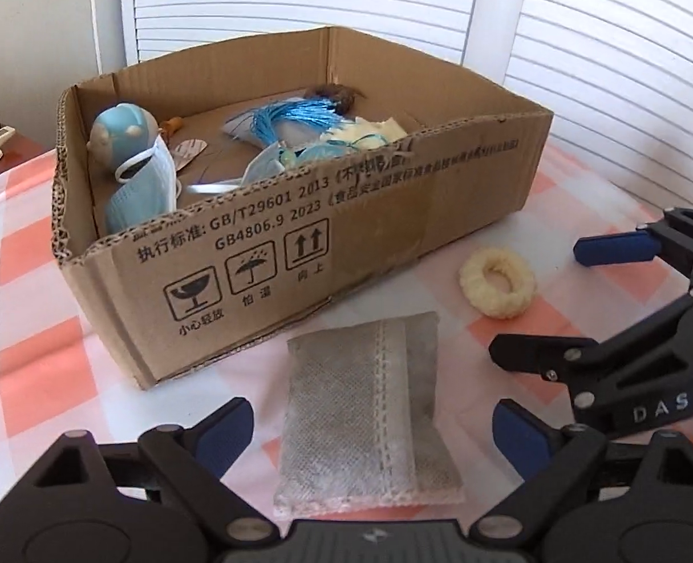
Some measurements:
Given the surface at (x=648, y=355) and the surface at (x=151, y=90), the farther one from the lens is the surface at (x=151, y=90).
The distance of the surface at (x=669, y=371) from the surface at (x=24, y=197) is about 41.7 cm.
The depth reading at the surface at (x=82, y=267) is 11.1 cm.
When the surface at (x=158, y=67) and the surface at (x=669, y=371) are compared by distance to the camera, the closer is the surface at (x=669, y=371).
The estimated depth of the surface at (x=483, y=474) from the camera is 14.8 cm.
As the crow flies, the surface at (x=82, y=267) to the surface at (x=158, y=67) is 26.0 cm.
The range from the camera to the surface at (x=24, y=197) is 26.9 cm.
